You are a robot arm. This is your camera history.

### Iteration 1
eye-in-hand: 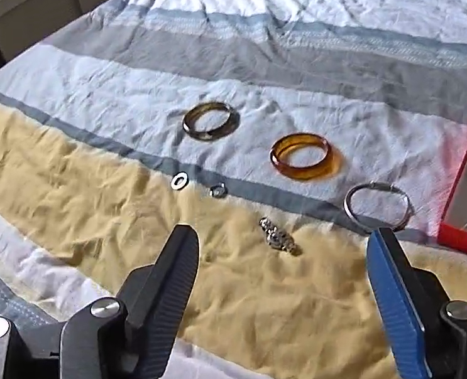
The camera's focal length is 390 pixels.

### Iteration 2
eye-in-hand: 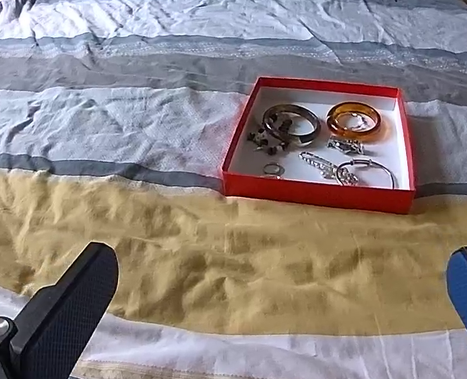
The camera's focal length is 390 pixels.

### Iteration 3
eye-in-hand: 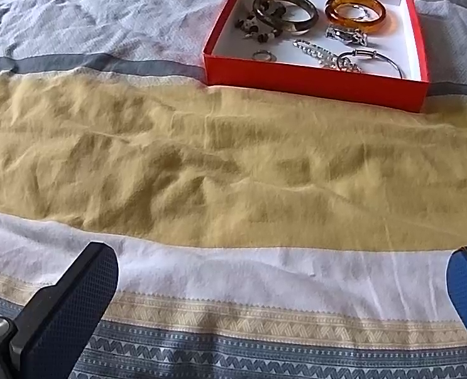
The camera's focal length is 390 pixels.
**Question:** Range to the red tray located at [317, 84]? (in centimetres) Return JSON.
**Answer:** {"estimate_cm": 32}

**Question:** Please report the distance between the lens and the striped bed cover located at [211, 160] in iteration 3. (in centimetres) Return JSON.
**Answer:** {"estimate_cm": 30}

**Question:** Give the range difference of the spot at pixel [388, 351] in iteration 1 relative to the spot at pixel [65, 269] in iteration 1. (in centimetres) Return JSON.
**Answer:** {"estimate_cm": -13}

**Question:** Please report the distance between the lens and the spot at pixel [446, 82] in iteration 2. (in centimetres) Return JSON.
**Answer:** {"estimate_cm": 58}

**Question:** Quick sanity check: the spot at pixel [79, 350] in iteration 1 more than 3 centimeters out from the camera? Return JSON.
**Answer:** {"estimate": true}

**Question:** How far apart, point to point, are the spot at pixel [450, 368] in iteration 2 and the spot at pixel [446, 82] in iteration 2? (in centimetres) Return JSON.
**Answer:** {"estimate_cm": 51}

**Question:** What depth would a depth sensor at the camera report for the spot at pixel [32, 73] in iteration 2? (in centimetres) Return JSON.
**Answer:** {"estimate_cm": 68}

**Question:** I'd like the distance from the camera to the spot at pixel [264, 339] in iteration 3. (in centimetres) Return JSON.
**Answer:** {"estimate_cm": 21}

